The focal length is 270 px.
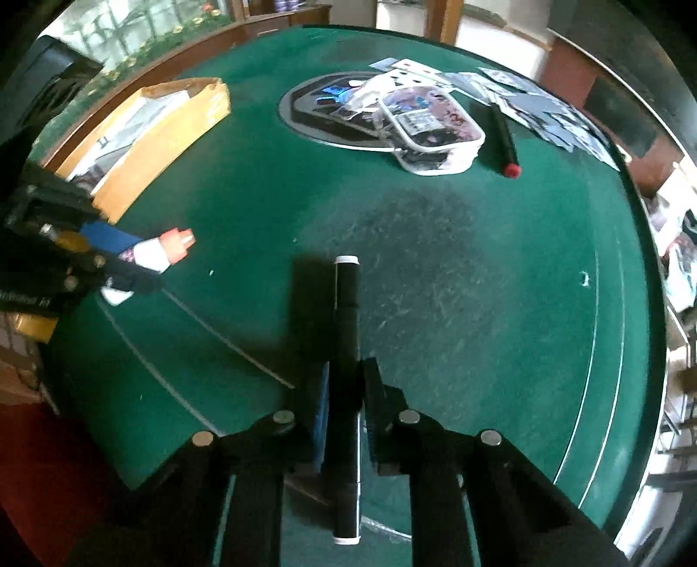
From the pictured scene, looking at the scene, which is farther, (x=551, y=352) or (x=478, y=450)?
(x=551, y=352)

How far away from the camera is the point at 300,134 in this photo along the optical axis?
7.92 inches

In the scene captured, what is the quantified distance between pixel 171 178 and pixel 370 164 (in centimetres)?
17.4

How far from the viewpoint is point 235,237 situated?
0.159m

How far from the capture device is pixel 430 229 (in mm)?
161

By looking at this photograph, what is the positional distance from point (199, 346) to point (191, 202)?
0.372ft

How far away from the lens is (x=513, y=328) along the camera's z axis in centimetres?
13.6

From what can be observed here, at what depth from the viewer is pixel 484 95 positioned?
25.1 cm

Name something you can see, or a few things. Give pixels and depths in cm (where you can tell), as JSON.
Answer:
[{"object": "clear pouch", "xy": [429, 131]}, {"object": "black marker", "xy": [345, 371], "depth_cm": 11.6}]

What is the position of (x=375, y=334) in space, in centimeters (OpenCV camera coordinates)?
(1.5, 2.0, 13.6)

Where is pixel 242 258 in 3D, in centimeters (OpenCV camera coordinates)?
(-6.3, -2.2, 15.3)

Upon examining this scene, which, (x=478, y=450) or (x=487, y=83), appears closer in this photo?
(x=478, y=450)

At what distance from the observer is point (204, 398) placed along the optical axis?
0.121 m

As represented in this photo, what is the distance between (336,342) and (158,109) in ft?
0.921

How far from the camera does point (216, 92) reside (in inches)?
7.48

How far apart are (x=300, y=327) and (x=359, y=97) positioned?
21.3 cm

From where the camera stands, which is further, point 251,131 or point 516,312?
point 251,131

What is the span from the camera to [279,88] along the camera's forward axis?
0.805 ft
